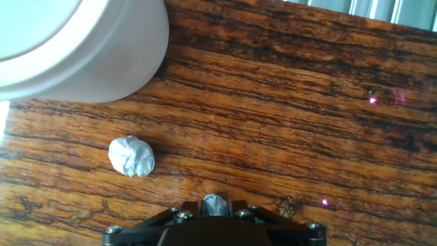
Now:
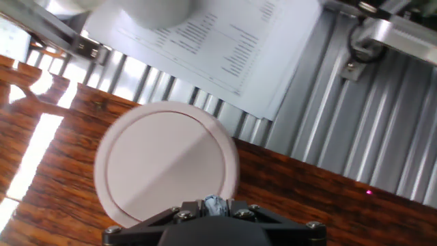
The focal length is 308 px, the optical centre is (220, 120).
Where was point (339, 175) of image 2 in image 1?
[342, 14]
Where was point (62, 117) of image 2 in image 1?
out of view
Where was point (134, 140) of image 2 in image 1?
out of view
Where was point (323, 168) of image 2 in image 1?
[316, 6]
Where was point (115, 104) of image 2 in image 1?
out of view
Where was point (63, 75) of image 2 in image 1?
out of view
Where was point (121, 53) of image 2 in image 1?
out of view
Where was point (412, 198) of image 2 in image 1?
out of view
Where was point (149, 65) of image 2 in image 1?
out of view
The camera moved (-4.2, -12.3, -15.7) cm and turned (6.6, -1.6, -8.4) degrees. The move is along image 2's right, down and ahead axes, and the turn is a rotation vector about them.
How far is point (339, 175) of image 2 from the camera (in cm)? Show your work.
In image 1: (342, 14)
Lens distortion: small
Without the rotation = (342, 14) rotated by (-6.6, 1.6, 8.4) degrees = (360, 70)
Shift in y = 70 - 175 = -105 px
Pixels from centre = 70 - 120 = -50 px
Depth = (focal length * move down - pixels from centre * move ahead) / shift = (308 * (-12.3) - (-50) * (-15.7)) / (-105) = (-3788.4 - 785) / (-105) = -4573.4 / (-105) = 43.6 cm
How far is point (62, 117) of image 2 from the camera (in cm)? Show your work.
In image 1: out of view, so can't triangulate
Depth by eye ≈ 45.2 cm
